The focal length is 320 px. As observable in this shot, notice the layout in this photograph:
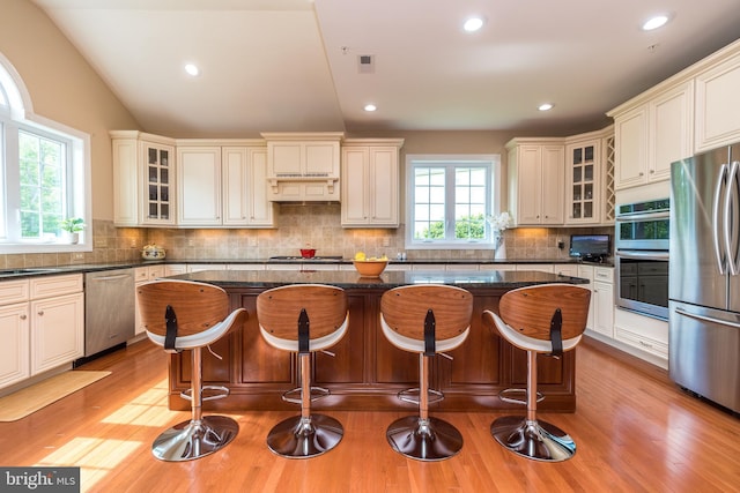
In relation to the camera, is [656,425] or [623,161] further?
[623,161]

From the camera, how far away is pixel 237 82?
384 cm

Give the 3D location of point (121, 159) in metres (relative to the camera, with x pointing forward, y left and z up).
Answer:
(4.04, 3.16, 1.11)

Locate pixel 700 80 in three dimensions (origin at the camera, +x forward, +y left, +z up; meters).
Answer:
(2.50, -2.61, 1.32)

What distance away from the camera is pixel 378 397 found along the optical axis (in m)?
2.16

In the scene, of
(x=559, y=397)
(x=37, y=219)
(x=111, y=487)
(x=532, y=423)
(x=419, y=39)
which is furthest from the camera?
(x=37, y=219)

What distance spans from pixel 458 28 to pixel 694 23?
6.01 feet

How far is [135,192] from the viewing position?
405cm

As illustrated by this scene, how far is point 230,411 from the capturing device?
2168 mm

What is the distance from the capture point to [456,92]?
11.7 ft

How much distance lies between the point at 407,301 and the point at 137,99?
4640 millimetres

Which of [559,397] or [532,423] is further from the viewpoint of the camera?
[559,397]

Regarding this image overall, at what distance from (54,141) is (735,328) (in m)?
6.17

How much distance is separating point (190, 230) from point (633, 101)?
564 centimetres

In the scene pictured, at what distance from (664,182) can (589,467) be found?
2585 millimetres

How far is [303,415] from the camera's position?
5.99ft

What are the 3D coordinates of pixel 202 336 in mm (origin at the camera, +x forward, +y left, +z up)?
(1755, 926, -500)

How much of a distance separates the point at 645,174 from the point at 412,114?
2575mm

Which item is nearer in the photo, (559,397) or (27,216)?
(559,397)

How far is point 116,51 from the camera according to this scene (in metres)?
3.51

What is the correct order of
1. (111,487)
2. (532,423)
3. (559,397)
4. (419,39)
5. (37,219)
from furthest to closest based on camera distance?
(37,219) > (419,39) > (559,397) > (532,423) > (111,487)

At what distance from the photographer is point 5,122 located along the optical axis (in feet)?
9.43

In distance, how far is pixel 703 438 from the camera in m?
1.90
